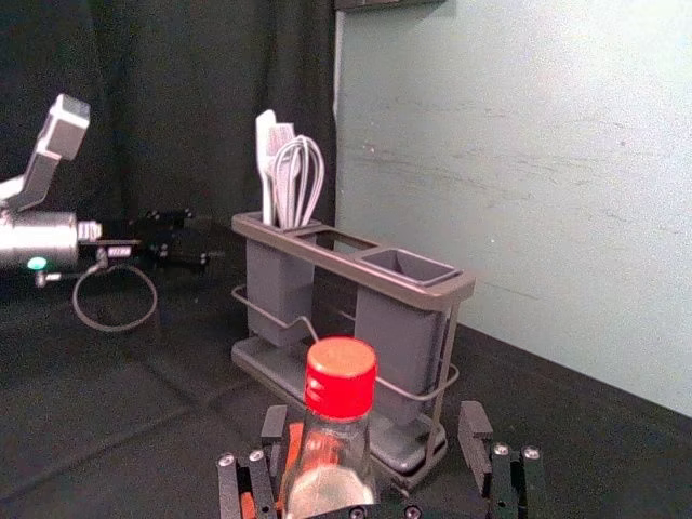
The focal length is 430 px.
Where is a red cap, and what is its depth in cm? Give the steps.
Position in the image: (342, 362)
Edges: (340, 337), (340, 418)
Apparent span = 418 - 337 = 81 px
True span ~ 3.5 cm
Distance from the camera = focal length * true span / apparent span = 430 * 3.5 / 81 = 18.6 cm
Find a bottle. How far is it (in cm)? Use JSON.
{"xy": [330, 478], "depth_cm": 17.4}
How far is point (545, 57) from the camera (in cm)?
70.2
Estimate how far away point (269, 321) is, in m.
0.416
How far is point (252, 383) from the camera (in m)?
0.432
